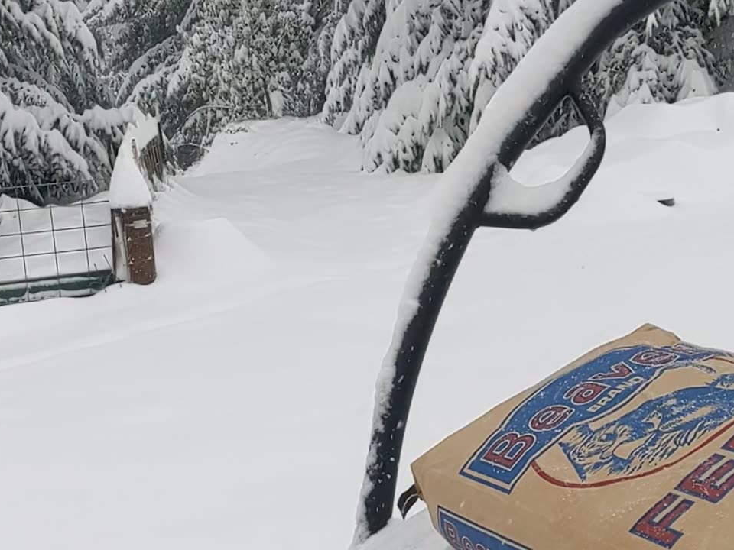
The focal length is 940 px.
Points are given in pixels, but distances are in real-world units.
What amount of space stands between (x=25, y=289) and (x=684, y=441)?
18.0ft

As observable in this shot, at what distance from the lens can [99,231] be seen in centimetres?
712

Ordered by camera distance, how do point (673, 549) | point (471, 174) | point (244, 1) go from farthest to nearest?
point (244, 1)
point (471, 174)
point (673, 549)

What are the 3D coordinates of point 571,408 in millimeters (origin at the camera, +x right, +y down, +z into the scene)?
(212, 138, 978)

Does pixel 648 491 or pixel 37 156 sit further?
pixel 37 156

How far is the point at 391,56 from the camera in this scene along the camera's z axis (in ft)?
33.5

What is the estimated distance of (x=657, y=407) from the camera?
94 centimetres

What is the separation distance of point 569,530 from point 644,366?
0.29 m

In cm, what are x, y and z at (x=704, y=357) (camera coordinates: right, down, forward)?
(38, 9, 107)

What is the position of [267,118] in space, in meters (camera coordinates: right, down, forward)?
(-1.97, -3.13, 18.80)

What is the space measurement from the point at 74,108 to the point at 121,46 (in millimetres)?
11489

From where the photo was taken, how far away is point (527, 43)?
837cm

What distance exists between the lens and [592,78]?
31.0ft

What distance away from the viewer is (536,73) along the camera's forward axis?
0.89 meters

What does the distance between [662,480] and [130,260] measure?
5.22 meters

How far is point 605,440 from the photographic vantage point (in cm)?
90

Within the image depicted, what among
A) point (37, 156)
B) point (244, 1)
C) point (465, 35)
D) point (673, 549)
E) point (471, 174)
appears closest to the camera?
point (673, 549)

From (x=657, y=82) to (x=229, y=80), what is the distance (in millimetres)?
10353

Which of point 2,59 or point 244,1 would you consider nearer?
point 2,59

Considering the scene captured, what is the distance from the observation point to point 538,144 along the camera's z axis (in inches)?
361

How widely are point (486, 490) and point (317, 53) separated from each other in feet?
54.3

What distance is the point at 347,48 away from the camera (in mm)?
12063

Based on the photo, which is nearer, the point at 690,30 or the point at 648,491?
the point at 648,491
